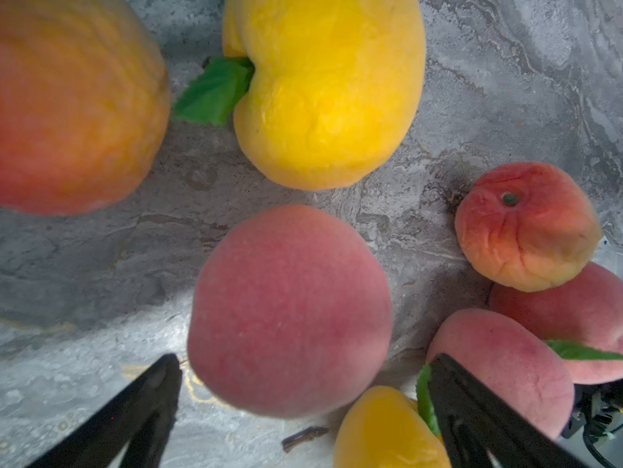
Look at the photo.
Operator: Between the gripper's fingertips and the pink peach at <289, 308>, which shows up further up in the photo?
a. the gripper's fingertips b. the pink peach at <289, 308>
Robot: b
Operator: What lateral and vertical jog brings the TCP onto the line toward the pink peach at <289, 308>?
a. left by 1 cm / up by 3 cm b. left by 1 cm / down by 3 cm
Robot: a
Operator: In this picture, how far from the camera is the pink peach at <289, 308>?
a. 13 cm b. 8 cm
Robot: b
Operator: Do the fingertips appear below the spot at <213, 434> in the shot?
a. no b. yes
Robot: a
